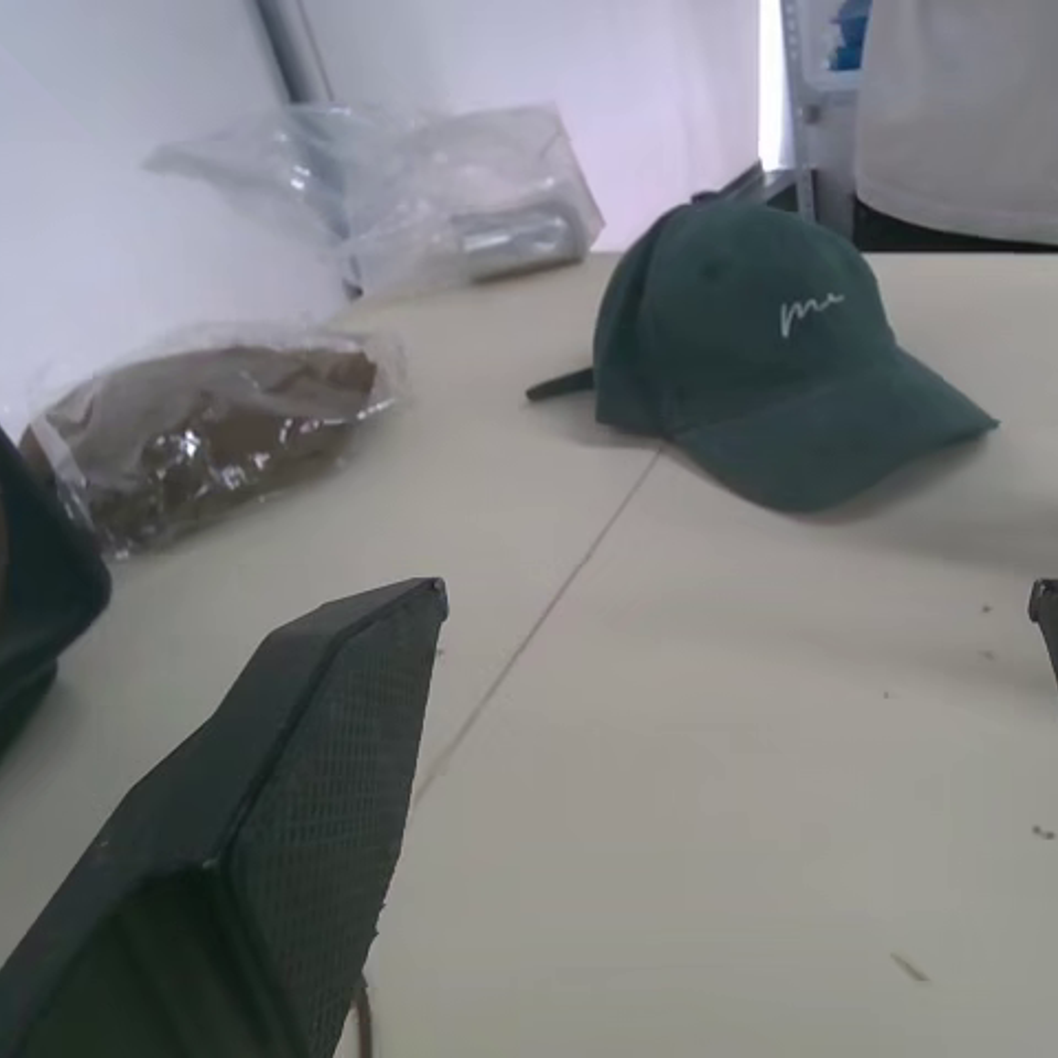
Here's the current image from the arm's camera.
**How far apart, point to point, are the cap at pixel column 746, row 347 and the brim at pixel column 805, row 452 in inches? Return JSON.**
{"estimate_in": 2.8}

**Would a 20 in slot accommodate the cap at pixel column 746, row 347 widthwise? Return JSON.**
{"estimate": true}

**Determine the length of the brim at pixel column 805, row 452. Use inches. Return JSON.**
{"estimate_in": 5.5}

